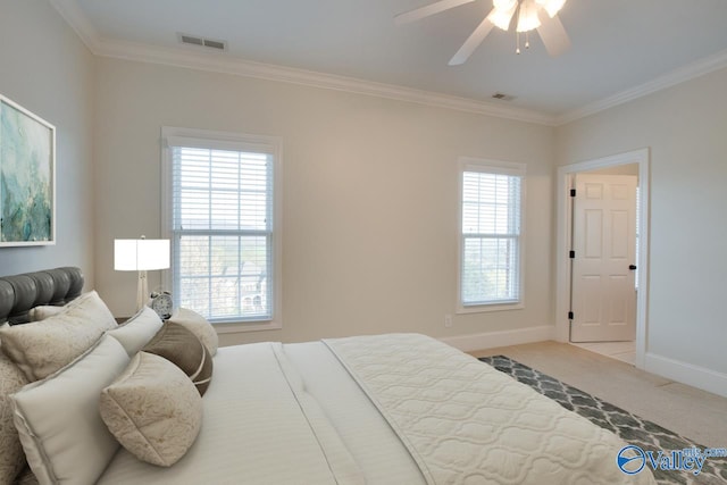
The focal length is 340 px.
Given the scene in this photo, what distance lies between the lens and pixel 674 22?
2420 millimetres

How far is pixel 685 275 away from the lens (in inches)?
123

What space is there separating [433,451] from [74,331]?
4.41ft

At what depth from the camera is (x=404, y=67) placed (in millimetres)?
3094

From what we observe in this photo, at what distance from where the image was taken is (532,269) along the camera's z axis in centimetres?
427

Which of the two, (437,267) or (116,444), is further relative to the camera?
(437,267)

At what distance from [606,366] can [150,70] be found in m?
5.04

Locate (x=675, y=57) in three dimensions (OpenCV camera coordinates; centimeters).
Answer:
(263, -156, 289)

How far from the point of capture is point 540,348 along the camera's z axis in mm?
4047

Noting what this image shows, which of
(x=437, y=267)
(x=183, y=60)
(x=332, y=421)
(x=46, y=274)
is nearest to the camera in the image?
(x=332, y=421)

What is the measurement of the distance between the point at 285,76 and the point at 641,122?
3.55 m

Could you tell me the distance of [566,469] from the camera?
1066mm

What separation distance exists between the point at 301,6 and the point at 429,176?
6.65 feet

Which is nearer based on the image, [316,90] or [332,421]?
[332,421]

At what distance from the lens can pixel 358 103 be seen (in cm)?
342

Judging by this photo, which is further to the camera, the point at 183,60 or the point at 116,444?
the point at 183,60

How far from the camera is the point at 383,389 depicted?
58.6 inches

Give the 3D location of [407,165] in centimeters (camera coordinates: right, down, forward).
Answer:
(46, -82, 363)

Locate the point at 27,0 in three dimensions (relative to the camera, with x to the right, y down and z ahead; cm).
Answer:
(-184, -132, 187)

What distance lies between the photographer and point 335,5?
2.28 meters

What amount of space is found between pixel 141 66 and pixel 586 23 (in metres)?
3.42

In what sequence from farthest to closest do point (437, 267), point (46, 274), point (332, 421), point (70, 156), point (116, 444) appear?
point (437, 267), point (70, 156), point (46, 274), point (332, 421), point (116, 444)

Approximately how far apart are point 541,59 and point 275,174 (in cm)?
254
